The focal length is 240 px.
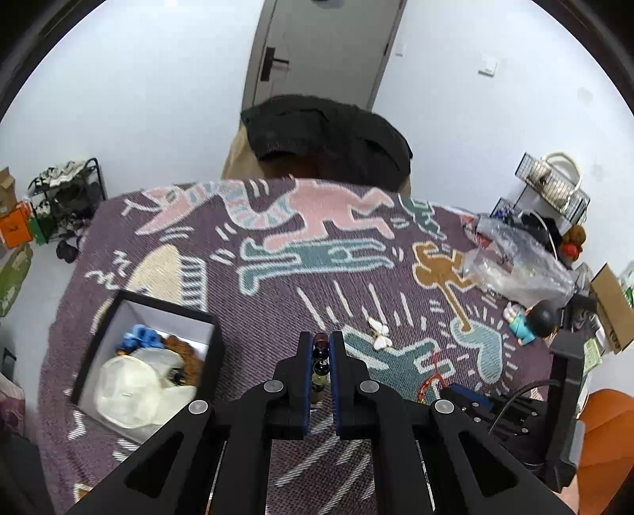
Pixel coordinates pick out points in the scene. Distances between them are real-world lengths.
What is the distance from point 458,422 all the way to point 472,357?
0.281m

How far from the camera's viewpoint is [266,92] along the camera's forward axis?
116.5 cm

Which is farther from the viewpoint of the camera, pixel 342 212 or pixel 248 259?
pixel 342 212

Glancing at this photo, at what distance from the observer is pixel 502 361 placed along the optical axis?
0.272 m

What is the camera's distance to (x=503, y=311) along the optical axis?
0.340 metres

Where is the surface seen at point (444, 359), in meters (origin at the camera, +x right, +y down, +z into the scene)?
(0.156, 0.104, 0.261)

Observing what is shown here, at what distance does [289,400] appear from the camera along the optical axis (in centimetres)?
7.4

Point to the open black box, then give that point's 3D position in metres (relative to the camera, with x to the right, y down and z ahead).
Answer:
[167, 307], at (-0.127, 0.027, 0.174)

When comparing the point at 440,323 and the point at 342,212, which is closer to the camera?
the point at 440,323

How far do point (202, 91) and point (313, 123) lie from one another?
1.098m

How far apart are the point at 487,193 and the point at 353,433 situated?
109.5cm

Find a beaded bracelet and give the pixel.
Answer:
(320,357)

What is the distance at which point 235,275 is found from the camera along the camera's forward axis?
282mm

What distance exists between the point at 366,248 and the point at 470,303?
19.9 cm

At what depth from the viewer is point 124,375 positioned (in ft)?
0.447

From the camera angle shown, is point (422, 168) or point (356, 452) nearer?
point (356, 452)

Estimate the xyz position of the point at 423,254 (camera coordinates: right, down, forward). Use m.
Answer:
(0.184, -0.037, 0.403)

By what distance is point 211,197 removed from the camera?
358 millimetres

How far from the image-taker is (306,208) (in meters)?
0.403
